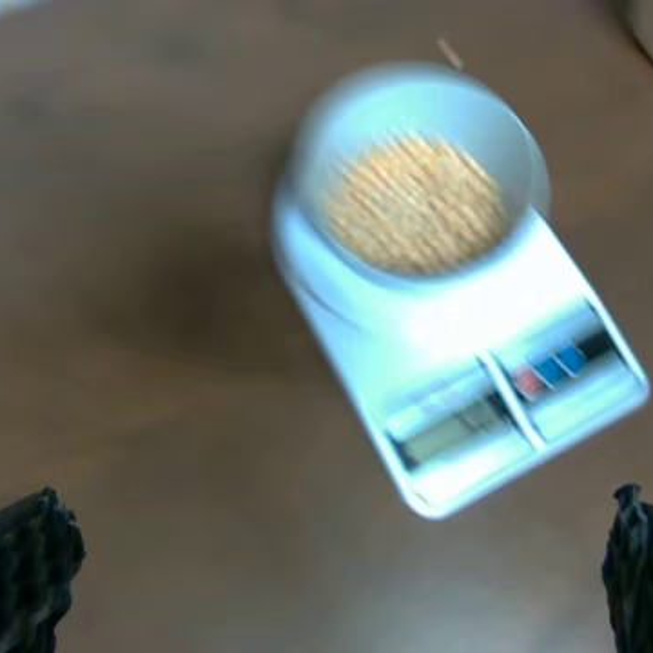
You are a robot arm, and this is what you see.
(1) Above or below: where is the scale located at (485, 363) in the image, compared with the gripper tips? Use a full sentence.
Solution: The scale located at (485, 363) appears above the gripper tips in the image.
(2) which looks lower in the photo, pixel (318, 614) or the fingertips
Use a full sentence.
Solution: Pixel (318, 614) is lower in the photo.
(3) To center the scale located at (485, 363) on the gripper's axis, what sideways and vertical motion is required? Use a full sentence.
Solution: The alignment correction needed for the scale located at (485, 363) in the tool frame is 8 cm right and 9 cm down.
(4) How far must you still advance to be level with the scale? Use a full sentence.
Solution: Counting only the direction the gripper points, the scale is ahead of the jaw tips by 21 cm.
